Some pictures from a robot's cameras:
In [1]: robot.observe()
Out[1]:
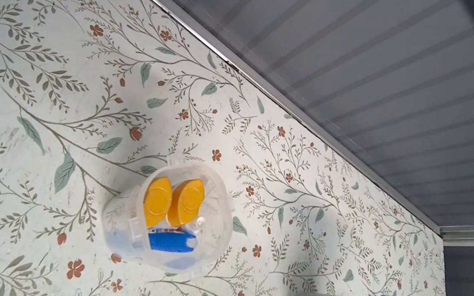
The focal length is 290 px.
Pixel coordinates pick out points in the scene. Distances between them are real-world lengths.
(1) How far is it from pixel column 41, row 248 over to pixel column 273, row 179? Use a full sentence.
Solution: The estimated distance from pixel column 273, row 179 to pixel column 41, row 248 is 31.8 cm.
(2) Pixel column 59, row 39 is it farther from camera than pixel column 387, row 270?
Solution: no
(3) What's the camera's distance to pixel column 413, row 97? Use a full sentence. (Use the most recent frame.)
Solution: Pixel column 413, row 97 appears at a camera distance of 48.6 cm.
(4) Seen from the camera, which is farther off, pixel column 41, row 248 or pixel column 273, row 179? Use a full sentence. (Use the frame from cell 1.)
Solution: Between pixel column 41, row 248 and pixel column 273, row 179, the object deeper in the scene is pixel column 273, row 179.
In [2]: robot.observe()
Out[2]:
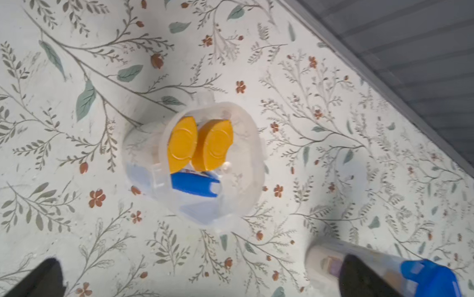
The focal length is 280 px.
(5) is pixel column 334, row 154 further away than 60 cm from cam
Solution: no
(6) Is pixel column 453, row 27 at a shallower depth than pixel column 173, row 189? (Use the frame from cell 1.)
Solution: no
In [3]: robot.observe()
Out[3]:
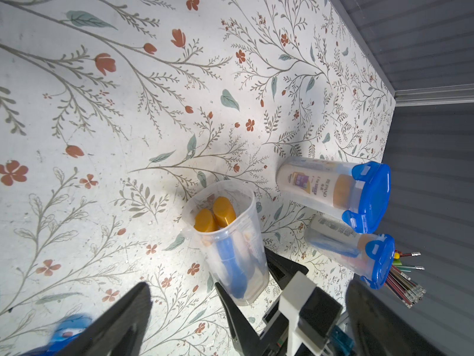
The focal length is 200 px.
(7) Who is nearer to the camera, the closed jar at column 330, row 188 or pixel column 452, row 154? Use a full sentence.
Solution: For the closed jar at column 330, row 188 versus pixel column 452, row 154, closer to the camera is the closed jar at column 330, row 188.
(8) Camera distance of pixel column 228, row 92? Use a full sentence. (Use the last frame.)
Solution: Pixel column 228, row 92 has a depth from the camera of 25.1 cm.
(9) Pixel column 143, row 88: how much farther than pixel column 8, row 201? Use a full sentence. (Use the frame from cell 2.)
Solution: Relative to pixel column 8, row 201, pixel column 143, row 88 is further back by 6.7 cm.
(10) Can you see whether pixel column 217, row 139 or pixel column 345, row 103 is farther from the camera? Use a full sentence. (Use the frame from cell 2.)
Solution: Looking at pixel column 217, row 139 and pixel column 345, row 103, the one further back is pixel column 345, row 103.
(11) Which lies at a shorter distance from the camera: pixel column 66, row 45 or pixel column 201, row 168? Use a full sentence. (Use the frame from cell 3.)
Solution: For pixel column 66, row 45 versus pixel column 201, row 168, closer to the camera is pixel column 66, row 45.
